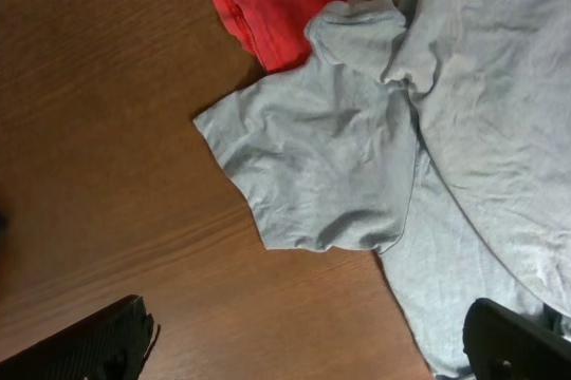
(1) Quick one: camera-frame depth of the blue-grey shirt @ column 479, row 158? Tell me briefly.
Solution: The depth is 29.4 cm.
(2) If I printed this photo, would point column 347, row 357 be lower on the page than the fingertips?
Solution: Yes.
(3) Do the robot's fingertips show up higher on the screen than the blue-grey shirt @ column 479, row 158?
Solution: No.
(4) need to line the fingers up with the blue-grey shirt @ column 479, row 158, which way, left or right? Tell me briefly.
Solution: Right.
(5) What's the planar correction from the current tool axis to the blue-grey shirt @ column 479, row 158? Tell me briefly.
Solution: Move the gripper 14.7 cm right and 2.7 cm down.
